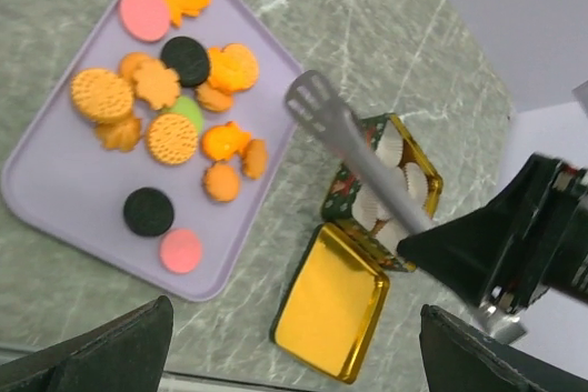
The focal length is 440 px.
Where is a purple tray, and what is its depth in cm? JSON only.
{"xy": [67, 187], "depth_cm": 36.2}
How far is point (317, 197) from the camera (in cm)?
57.1
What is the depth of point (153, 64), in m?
0.39
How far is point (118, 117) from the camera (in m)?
0.37
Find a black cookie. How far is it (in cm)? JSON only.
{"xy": [183, 53], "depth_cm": 41.1}
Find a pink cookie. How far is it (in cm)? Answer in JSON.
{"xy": [143, 11], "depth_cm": 39.1}
